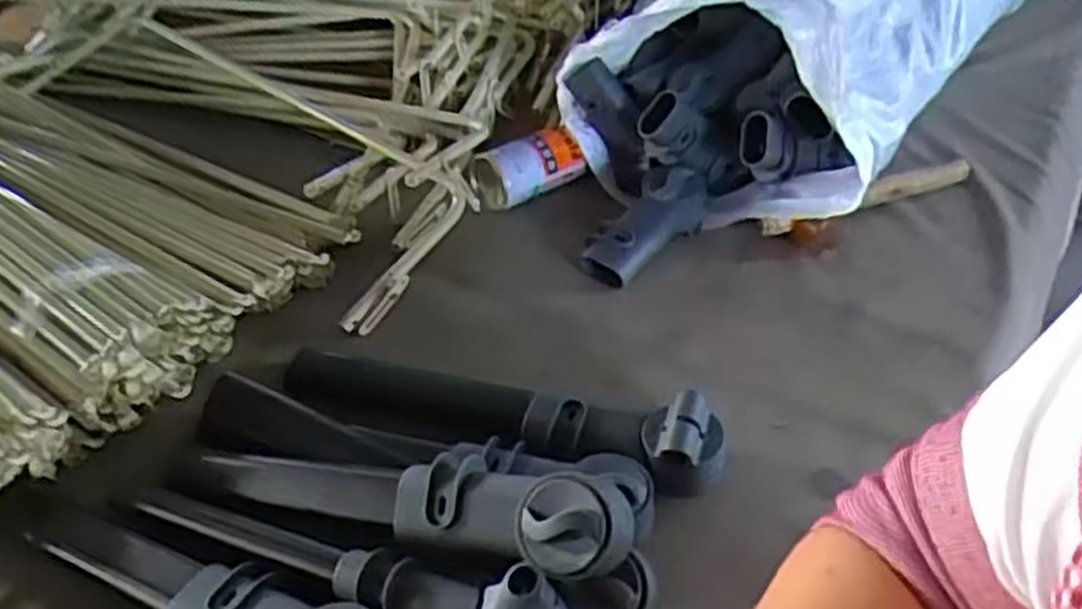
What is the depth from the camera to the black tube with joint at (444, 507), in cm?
65.3
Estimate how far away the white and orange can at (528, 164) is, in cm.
100.6
